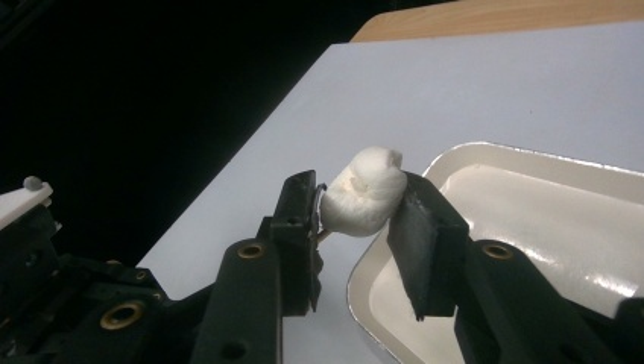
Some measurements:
By my estimate, pixel (x=460, y=35) is 0.352 meters from the camera.
Pixel (x=495, y=217) is at a depth of 0.211 meters.
Between pixel (x=435, y=112) and pixel (x=394, y=31), the lens is nearest to pixel (x=435, y=112).
Measured from the camera, pixel (x=79, y=132) is 0.884 meters away.
Between pixel (x=435, y=112) and pixel (x=460, y=35), the distance is 0.115 meters.
In this image, the depth of pixel (x=549, y=241) is roughly 0.185 meters.
From pixel (x=549, y=241) to pixel (x=495, y=217) it is 0.033 meters.
By my estimate, pixel (x=605, y=184) is 0.179 meters from the camera.
